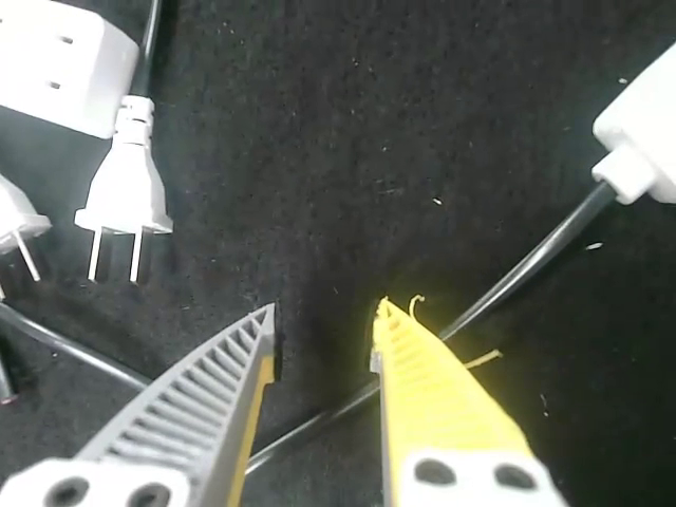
Work out whether pixel 78,416 or pixel 652,166 is the more distant one. I think pixel 78,416.
What's the depth of pixel 221,418 in this frame? No need to be exact. Around 9 cm.
Pixel 560,433: less than 30 cm from camera? Yes.
Pixel 581,458 is how far from the camera? No need to be exact. The depth is 12 cm.
Any idea how far pixel 221,418 is from pixel 417,339? No need to be exact. Best guess: 5 cm.
